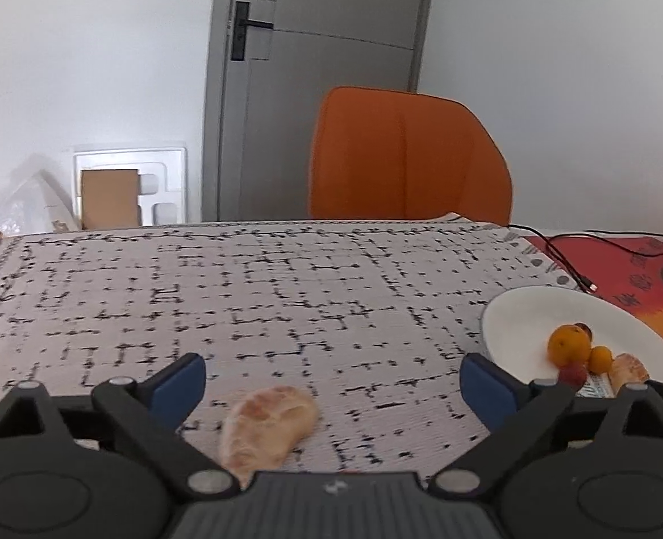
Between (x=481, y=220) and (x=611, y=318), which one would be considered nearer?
(x=611, y=318)

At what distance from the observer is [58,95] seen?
1287mm

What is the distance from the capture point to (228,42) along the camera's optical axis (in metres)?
1.399

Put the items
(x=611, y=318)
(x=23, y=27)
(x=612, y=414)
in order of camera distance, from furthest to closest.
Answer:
(x=23, y=27) > (x=611, y=318) > (x=612, y=414)

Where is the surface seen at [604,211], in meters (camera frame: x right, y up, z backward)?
(0.698, 0.143, -0.914)

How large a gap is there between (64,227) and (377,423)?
1478 mm

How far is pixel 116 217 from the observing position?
1.520m

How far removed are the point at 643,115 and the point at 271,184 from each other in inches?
54.65

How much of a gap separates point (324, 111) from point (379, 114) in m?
0.128

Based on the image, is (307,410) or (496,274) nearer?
(307,410)

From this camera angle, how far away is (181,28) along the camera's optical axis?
1.332 metres

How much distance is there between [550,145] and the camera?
1068 millimetres

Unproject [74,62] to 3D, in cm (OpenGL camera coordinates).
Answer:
(-98.5, 78.1, -125.3)

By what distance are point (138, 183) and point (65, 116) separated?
423mm

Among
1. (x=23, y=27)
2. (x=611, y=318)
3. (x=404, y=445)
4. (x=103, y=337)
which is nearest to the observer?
(x=404, y=445)

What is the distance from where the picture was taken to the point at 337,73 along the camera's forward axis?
5.216 ft

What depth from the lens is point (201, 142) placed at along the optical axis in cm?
156.4

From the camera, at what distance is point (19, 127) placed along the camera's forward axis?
1278 mm

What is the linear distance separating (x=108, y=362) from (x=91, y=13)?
5.129ft

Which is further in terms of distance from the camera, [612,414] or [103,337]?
[103,337]

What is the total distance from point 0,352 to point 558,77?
131.8cm

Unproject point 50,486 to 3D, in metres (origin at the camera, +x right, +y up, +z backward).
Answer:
(-0.045, -0.035, -0.050)

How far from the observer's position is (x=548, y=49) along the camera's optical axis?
1000 millimetres
